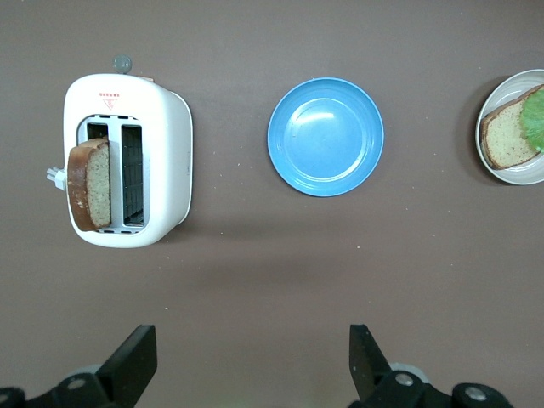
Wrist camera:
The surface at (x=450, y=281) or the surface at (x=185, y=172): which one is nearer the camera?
The surface at (x=185, y=172)

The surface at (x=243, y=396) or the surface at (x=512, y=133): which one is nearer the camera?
The surface at (x=512, y=133)

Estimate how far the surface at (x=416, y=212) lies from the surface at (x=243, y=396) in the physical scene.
Around 505mm

